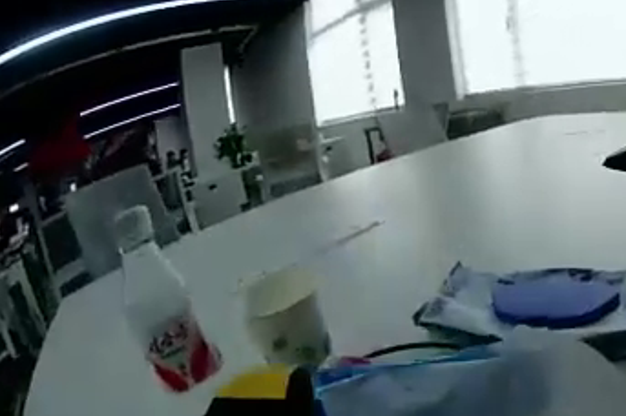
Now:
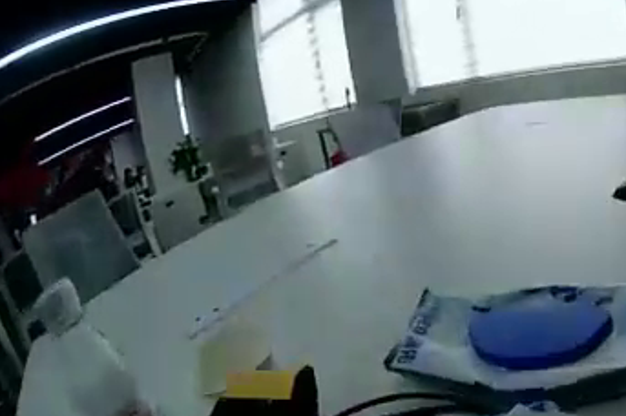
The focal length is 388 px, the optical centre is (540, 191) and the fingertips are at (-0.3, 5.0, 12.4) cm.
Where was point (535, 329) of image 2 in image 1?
[550, 298]
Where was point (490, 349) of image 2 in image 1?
[508, 310]
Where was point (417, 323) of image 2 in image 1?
[446, 288]
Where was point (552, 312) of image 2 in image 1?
[567, 288]
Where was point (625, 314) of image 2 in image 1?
out of view
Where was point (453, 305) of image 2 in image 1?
[481, 279]
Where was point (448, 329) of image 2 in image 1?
[473, 295]
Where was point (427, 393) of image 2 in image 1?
[446, 343]
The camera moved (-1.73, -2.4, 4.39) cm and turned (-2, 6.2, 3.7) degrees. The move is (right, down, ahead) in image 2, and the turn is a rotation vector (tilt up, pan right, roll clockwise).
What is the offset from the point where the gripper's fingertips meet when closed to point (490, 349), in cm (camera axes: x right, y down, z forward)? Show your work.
Same point in image 1: (508, 310)
Lens distortion: too large to triangulate
Depth ≈ 26.5 cm
Right of the camera ≈ -3.7 cm
Down from the camera ≈ 11.5 cm
Offset = (right, down, depth) - fingertips = (-3.7, 11.5, 26.5) - (-0.3, 5.0, 12.4) = (-3.4, 6.5, 14.1) cm
If I closed now, would that point be between the fingertips? no
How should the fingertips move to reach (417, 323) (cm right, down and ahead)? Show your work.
Same point in image 1: (446, 288)
Lens distortion: too large to triangulate
Depth ≈ 30.3 cm
Right of the camera ≈ -10.4 cm
Down from the camera ≈ 11.2 cm
Offset = (right, down, depth) - fingertips = (-10.4, 11.2, 30.3) - (-0.3, 5.0, 12.4) = (-10.1, 6.2, 17.9) cm
If I closed now, would that point be between the fingertips? no
